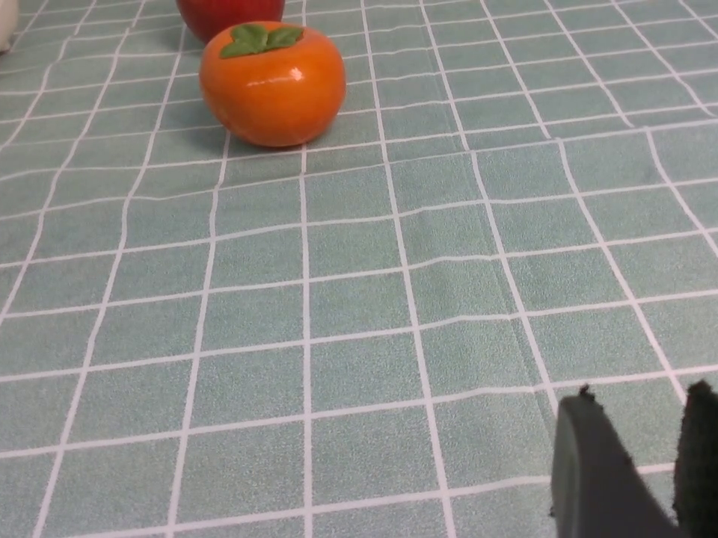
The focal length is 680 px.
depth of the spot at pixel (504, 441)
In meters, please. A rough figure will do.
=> 0.27 m.
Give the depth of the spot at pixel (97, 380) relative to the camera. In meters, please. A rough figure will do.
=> 0.31 m.
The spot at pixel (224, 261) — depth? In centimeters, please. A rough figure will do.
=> 36 cm.
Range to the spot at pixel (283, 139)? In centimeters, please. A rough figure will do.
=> 42 cm.
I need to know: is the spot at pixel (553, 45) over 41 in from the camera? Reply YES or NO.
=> NO.
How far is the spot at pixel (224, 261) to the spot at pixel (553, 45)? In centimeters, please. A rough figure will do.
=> 32 cm.
